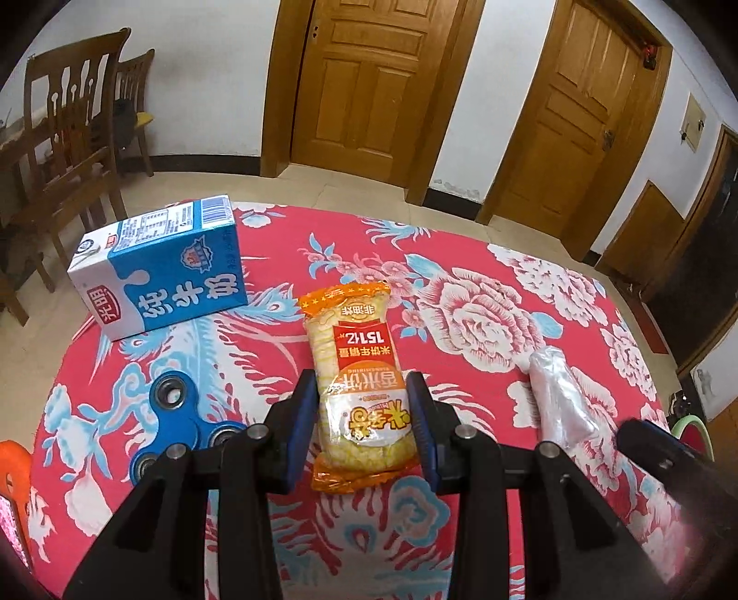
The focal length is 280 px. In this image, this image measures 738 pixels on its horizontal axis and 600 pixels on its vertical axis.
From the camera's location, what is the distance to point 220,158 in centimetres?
142.7

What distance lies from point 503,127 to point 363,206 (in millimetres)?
906

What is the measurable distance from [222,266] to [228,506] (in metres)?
0.131

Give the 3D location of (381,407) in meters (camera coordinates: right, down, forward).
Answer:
(0.006, 0.040, 0.106)

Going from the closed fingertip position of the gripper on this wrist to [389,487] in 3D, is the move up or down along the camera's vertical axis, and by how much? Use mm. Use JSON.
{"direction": "down", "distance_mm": 54}

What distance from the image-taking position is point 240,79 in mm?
1062

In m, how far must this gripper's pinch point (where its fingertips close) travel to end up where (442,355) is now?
0.070

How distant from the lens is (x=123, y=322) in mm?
129

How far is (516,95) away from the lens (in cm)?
101.2

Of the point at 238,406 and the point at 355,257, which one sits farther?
the point at 355,257

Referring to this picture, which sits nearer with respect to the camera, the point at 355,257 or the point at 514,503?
the point at 514,503

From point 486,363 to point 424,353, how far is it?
0.157 feet

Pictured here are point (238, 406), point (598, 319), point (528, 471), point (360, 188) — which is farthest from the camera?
point (360, 188)

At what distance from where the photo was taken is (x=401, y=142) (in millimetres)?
1501

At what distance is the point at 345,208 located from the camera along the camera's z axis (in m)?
1.397

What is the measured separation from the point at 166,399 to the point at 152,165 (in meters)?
2.180

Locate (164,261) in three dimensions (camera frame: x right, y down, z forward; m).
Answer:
(-0.108, -0.023, 0.123)

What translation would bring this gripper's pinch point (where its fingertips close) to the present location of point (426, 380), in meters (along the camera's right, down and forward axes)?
(0.037, 0.011, 0.034)

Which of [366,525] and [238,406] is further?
[238,406]

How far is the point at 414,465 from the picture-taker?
0.101 metres

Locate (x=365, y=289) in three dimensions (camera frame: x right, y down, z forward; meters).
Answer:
(0.000, -0.008, 0.142)

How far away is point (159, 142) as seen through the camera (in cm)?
129.0

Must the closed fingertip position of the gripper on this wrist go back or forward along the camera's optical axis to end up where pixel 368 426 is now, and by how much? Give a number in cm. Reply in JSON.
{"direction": "back", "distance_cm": 2.9}

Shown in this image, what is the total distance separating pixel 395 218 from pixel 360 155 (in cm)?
55.2

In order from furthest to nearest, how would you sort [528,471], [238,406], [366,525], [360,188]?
1. [360,188]
2. [238,406]
3. [366,525]
4. [528,471]

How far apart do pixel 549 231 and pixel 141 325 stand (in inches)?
93.56

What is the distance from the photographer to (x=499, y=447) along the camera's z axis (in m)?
0.067
